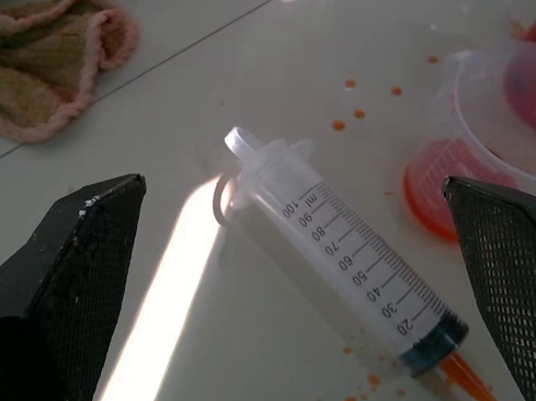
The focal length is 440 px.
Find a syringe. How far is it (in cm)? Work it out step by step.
Pixel: (392, 302)
Opposite edges: (337, 296), (388, 245)
Size in the image = √((388 − 337)² + (296 − 245)²) = 72 px
True size ≈ 3.6 cm
Depth = focal length × true size / size in the image = 440 × 3.6 / 72 = 22.0 cm
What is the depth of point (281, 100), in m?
0.303
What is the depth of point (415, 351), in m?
0.195
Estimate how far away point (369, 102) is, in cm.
30.1
